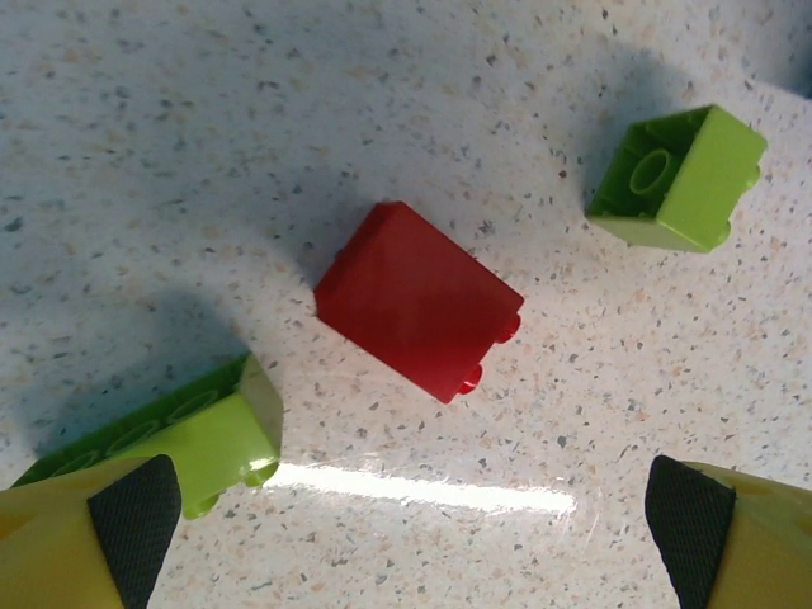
the yellow-green lego at (678, 176) separation from fingertips: 10 cm
